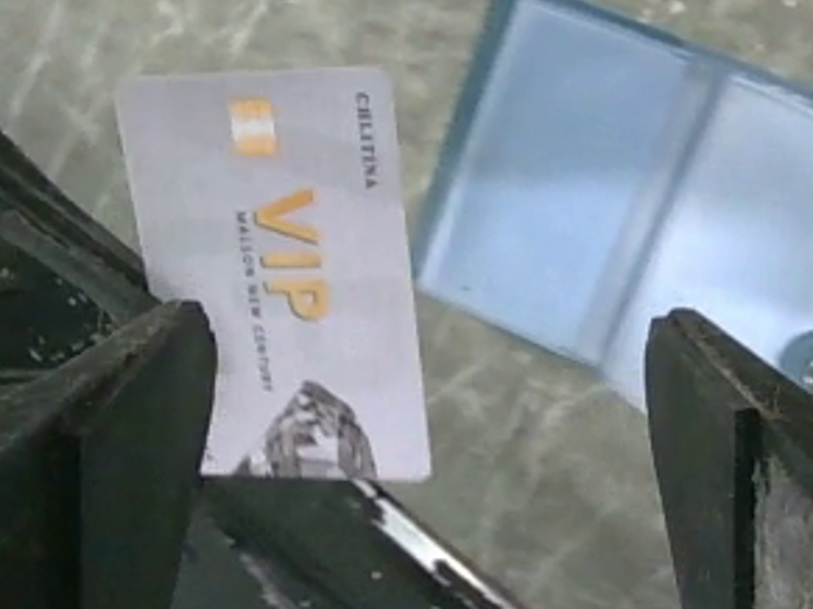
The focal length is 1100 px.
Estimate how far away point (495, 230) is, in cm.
32.7
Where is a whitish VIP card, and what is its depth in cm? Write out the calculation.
Pixel: (266, 174)
Opposite edges: (158, 290), (408, 266)
Apparent span = sqrt((408 - 158)^2 + (290 - 266)^2) = 251 px
Real span ≈ 5.1 cm
Distance = focal length * real span / apparent span = 1100 * 5.1 / 251 = 22.4 cm
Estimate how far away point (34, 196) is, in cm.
21.8
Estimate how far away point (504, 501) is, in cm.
36.0
